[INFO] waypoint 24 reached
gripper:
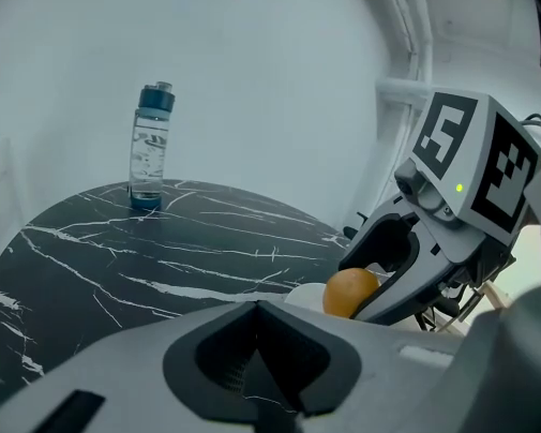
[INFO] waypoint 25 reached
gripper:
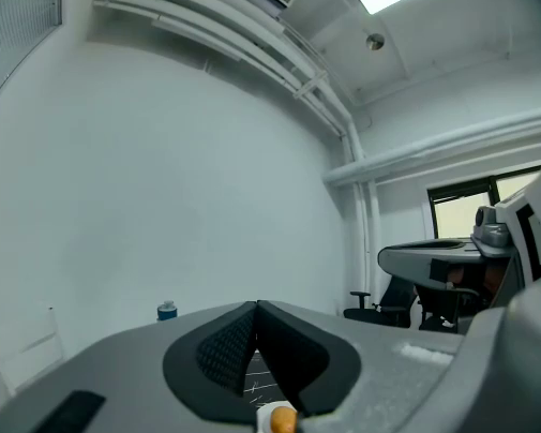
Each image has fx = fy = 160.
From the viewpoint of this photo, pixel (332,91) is 1.43 m away.
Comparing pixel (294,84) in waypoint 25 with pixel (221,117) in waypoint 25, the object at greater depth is pixel (294,84) in waypoint 25.
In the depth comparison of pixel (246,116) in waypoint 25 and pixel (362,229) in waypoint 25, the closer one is pixel (246,116) in waypoint 25.
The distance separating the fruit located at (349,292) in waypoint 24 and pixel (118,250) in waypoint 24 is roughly 0.29 m.
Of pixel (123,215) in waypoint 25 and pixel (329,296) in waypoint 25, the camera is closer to pixel (123,215) in waypoint 25.
